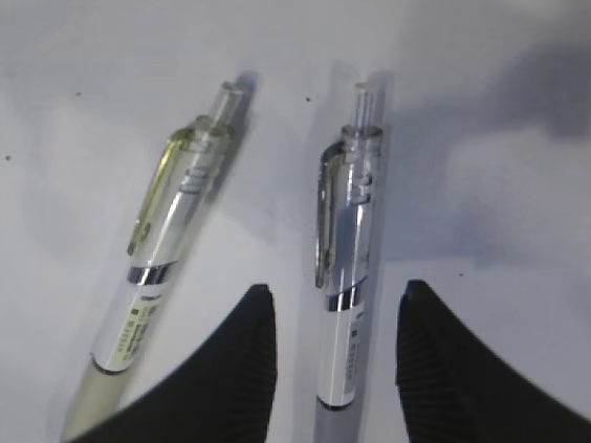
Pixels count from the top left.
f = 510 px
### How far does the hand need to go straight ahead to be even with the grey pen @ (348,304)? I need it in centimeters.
1.8 centimeters

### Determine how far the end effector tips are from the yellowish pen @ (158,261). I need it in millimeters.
55 millimeters

